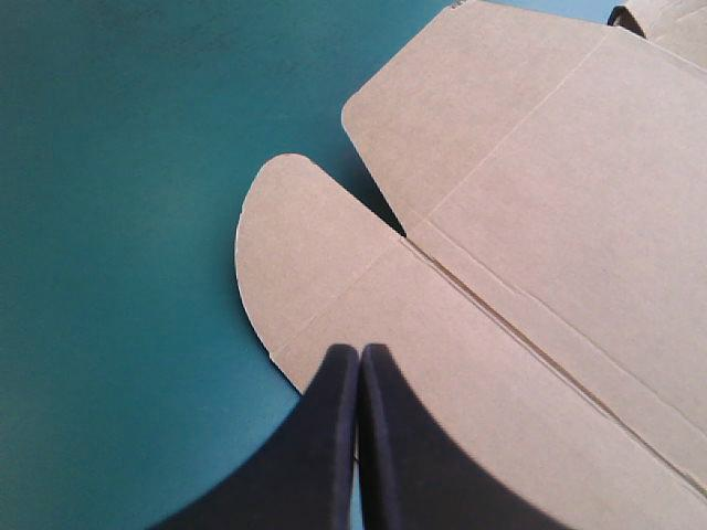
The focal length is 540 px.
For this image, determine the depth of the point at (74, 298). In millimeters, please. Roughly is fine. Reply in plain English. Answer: 304 millimetres.
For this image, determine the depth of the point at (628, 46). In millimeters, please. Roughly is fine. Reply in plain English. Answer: 327 millimetres.
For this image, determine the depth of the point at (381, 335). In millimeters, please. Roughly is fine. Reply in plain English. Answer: 291 millimetres.
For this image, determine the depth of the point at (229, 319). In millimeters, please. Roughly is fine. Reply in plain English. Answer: 301 millimetres.
